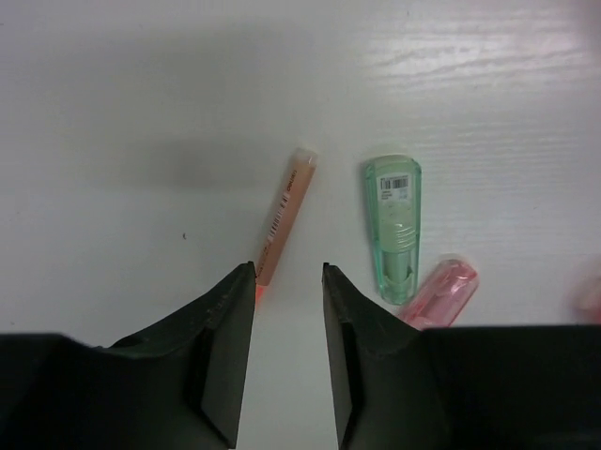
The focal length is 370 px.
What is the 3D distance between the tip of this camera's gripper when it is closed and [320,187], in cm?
6.1

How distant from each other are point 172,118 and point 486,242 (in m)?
0.178

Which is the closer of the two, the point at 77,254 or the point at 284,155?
the point at 284,155

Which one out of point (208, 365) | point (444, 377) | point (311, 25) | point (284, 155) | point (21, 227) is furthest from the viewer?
point (21, 227)

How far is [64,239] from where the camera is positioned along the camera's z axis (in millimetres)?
218

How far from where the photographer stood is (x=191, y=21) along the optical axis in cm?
16.9

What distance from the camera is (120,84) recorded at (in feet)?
0.596

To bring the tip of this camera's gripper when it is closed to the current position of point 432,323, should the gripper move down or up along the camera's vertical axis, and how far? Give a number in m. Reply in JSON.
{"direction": "down", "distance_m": 0.039}

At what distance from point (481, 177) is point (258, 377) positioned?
0.609 feet

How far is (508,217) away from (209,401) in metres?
0.176

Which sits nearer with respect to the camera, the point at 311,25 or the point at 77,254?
the point at 311,25

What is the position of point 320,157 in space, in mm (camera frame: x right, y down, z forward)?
(9, -34, 188)

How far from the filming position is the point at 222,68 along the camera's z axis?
0.176 metres

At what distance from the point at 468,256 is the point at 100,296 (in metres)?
0.223

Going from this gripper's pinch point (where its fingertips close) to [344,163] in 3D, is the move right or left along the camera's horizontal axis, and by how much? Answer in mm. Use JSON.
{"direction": "right", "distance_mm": 27}

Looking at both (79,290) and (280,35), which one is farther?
(79,290)

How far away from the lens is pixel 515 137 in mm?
177

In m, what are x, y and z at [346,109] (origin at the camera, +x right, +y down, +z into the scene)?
(0.020, -0.056, 0.178)

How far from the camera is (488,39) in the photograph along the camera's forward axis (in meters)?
0.163

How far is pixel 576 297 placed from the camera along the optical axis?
0.207 meters

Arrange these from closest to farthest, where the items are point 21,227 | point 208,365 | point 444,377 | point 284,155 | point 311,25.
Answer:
1. point 444,377
2. point 208,365
3. point 311,25
4. point 284,155
5. point 21,227

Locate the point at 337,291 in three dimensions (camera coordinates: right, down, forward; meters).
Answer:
(0.010, 0.020, 0.109)

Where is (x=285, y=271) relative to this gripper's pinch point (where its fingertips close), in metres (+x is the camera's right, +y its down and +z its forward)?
(-0.004, 0.008, 0.066)

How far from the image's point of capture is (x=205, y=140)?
7.44 inches

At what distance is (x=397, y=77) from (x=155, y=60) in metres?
0.116

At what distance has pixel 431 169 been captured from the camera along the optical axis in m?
0.186

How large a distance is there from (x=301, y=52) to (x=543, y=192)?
0.458 feet
